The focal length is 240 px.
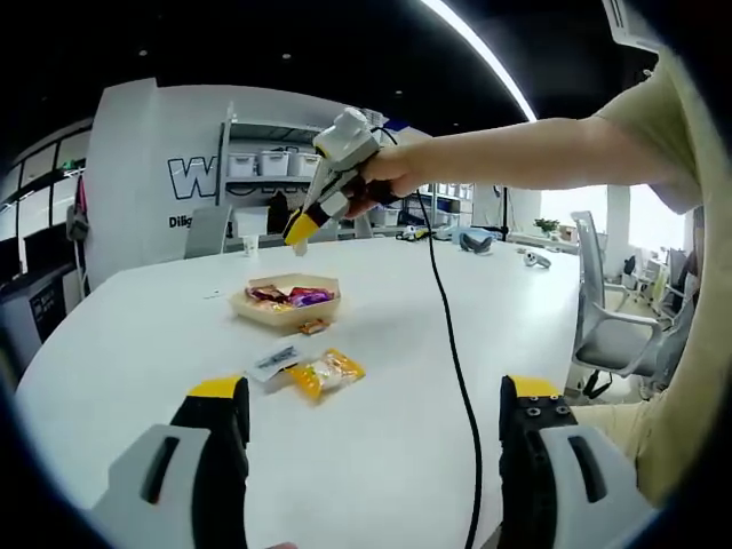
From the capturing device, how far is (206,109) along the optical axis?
182.8 cm

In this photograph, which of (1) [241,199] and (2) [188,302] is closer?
(2) [188,302]

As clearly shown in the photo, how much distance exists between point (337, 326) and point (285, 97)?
340.2 centimetres

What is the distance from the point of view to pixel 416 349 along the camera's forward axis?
301 mm

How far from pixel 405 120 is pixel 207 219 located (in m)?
3.965

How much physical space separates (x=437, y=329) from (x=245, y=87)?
3.443 m

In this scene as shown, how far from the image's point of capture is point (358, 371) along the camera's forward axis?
0.250 m

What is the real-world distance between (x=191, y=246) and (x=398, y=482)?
180.1 centimetres

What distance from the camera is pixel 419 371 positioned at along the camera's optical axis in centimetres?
25.6

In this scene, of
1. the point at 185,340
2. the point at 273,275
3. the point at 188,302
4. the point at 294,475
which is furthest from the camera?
the point at 273,275

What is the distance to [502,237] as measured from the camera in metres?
2.384

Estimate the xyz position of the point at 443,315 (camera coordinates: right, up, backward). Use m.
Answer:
(0.124, -0.070, -0.407)

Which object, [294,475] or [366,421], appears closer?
[294,475]

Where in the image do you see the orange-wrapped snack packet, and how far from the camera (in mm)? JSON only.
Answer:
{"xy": [326, 374], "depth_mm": 220}

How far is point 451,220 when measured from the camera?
4.062 meters

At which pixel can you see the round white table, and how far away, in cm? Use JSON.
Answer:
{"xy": [378, 458], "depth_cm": 14.4}

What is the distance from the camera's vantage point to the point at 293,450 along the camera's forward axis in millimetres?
144

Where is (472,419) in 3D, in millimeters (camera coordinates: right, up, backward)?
(92, -130, -178)

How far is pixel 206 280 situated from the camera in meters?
0.555
